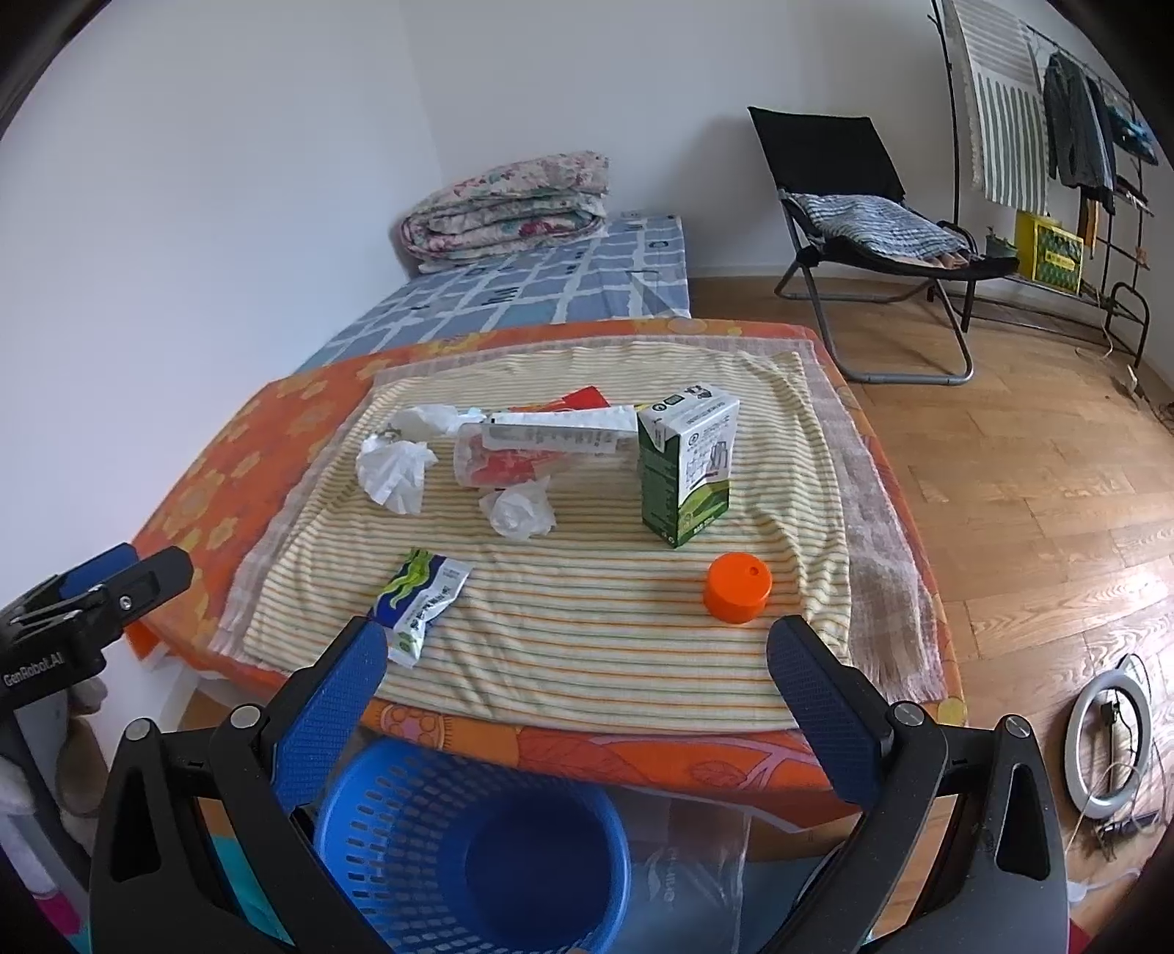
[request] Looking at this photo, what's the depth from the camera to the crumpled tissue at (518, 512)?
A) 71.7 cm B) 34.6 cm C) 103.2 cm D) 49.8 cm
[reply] B
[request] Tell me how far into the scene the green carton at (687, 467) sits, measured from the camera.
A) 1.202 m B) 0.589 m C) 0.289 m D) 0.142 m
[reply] C
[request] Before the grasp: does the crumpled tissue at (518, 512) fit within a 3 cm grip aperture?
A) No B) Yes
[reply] A
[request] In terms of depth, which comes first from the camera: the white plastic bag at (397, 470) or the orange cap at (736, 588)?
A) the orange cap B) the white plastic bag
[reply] A
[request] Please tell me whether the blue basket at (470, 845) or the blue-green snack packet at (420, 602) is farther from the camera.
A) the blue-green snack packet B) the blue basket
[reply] B
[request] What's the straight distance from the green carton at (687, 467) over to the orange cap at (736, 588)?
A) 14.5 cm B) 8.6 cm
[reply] B
